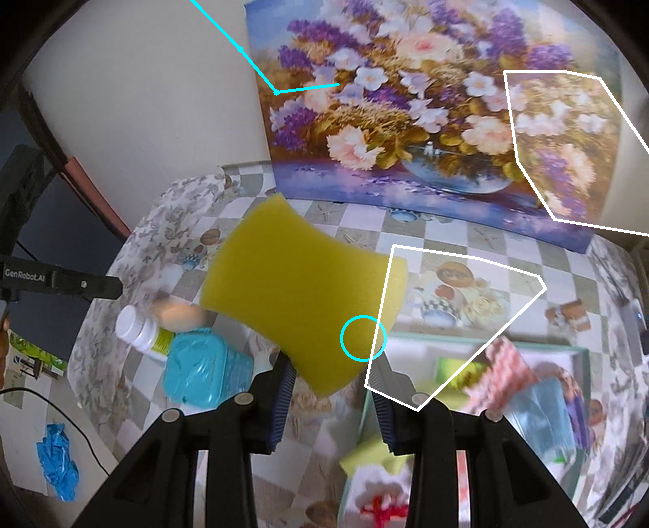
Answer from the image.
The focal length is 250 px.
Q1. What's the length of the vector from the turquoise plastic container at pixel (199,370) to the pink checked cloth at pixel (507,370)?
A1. approx. 12.4 inches

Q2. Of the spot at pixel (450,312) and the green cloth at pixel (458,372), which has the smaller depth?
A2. the green cloth at pixel (458,372)

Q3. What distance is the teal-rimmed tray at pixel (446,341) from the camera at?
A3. approx. 9.7 inches

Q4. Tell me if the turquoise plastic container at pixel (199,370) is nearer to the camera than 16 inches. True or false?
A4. true

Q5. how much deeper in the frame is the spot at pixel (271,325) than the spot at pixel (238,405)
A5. approx. 1.5 inches

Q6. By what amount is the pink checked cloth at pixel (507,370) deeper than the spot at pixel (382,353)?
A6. approx. 3.7 inches

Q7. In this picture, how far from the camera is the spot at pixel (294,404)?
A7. approx. 10.5 inches

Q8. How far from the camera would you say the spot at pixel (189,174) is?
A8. approx. 24.3 inches

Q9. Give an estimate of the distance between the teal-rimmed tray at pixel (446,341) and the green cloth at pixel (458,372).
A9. approx. 1.5 inches

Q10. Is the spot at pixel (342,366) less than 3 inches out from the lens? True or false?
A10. false

